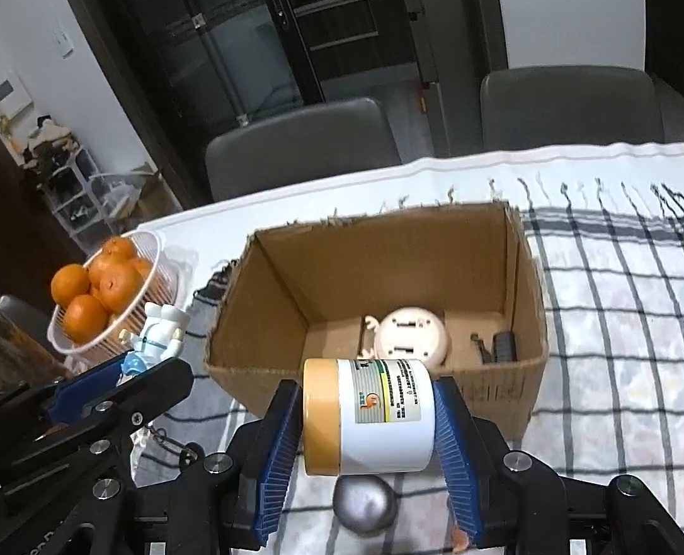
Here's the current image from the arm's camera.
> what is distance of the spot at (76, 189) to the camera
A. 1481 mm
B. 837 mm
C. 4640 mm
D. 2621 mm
A
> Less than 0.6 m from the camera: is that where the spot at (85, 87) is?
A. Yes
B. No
B
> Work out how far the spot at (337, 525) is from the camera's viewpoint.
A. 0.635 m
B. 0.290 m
B
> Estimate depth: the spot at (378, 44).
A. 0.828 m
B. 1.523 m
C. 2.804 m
C
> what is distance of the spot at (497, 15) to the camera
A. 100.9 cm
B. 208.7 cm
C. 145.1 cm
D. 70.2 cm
A
